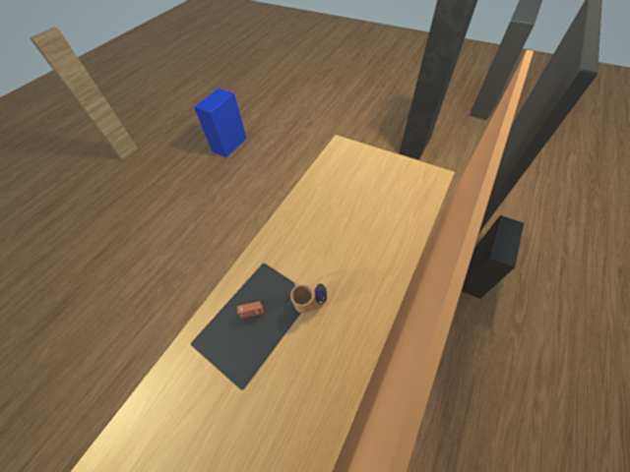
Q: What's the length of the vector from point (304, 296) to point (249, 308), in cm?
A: 21 cm
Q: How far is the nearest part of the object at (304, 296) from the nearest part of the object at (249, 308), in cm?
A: 11 cm
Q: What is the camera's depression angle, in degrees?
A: 56°
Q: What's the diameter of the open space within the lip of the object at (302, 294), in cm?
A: 7 cm
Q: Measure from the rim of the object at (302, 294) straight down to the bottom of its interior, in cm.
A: 8 cm
